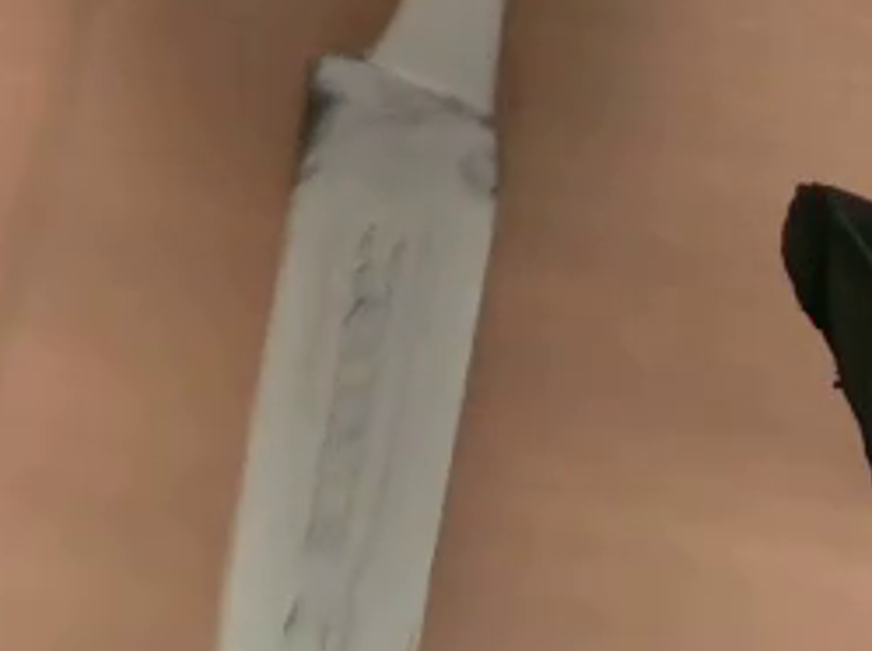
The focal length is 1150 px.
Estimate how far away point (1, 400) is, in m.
0.24
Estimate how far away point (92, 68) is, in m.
0.25
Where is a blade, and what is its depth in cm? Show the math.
Location: (372, 320)
Endpoints: (292, 215), (489, 251)
Span in pixels = √((489 - 292)² + (251 - 215)²) = 200 px
Actual span ≈ 3.8 cm
Depth = focal length · actual span / span in pixels = 1150 · 3.8 / 200 = 21.9 cm
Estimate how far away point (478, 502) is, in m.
0.24
